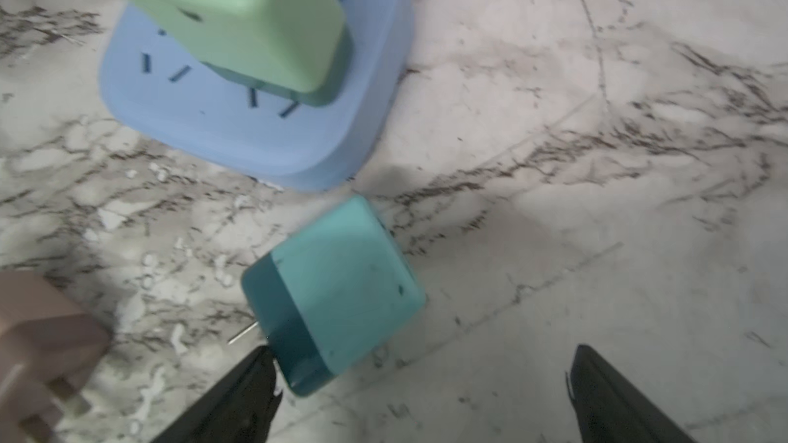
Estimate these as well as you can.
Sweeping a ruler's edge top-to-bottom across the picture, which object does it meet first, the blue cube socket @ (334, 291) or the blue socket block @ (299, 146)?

the blue socket block

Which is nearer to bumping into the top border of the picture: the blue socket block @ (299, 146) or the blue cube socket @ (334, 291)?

the blue socket block

